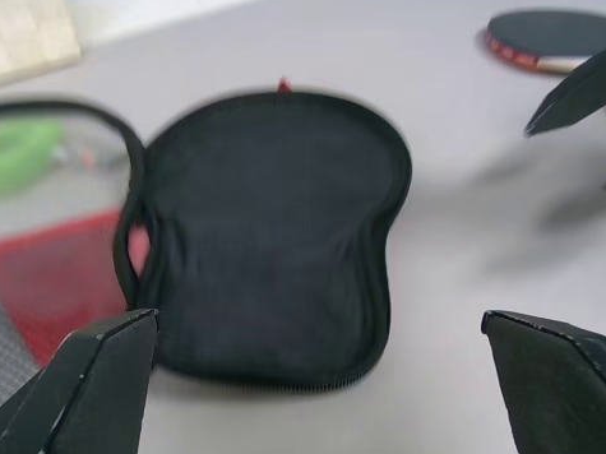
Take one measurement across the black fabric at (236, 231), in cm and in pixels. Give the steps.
Actual size: about 13.7 cm
Edges: (123, 215), (383, 252)
Size in the image = sqrt((383 - 123)^2 + (252 - 215)^2) = 263 px
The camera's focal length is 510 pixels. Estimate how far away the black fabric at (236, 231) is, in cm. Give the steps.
Depth = focal length * actual size / size in the image = 510 * 13.7 / 263 = 26.6 cm
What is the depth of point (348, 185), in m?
0.295
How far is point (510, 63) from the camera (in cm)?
43.2
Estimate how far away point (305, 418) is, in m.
0.200
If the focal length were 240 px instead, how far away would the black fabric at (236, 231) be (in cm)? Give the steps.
Depth = focal length * actual size / size in the image = 240 * 13.7 / 263 = 12.5 cm
